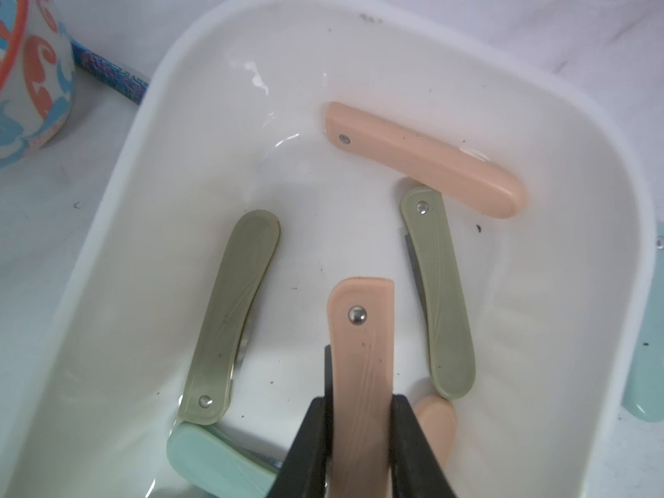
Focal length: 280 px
> How far is the spot at (x=501, y=305) located from the spot at (x=229, y=351)? Answer in m. No need to be exact. Digits only.
0.13
> How far is the spot at (x=315, y=131) located from the spot at (x=247, y=97)? Answer in m. No need to be exact. Digits only.
0.04
> How far is the spot at (x=588, y=20) located from the spot at (x=324, y=34)? Answer in m. No need to be exact. Digits only.
0.16
> Could you estimate how far the spot at (x=247, y=97) is from the camera? Answer in m. No need to be exact. Digits only.
0.11
> Is it the case that the spot at (x=315, y=131) lies farther from the camera than the spot at (x=324, y=34)?
Yes
> Let me know the depth of the spot at (x=447, y=312). Answer in m. No need to be exact. Digits only.
0.13
> Is it more than 0.3 m from the camera to the spot at (x=588, y=20)?
No
